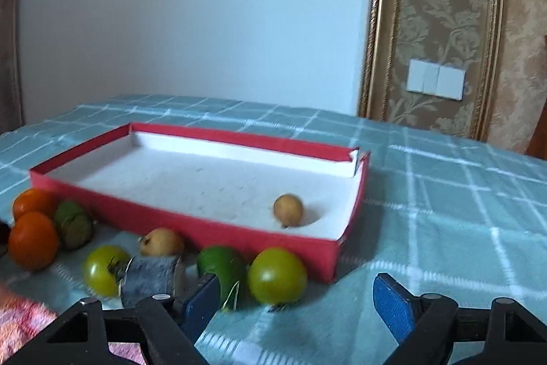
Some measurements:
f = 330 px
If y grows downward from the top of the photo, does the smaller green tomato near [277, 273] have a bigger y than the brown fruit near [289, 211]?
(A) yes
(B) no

(A)

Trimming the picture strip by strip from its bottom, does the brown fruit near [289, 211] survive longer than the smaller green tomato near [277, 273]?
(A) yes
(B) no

(A)

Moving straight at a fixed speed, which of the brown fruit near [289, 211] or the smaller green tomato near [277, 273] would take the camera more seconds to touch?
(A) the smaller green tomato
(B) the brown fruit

(B)

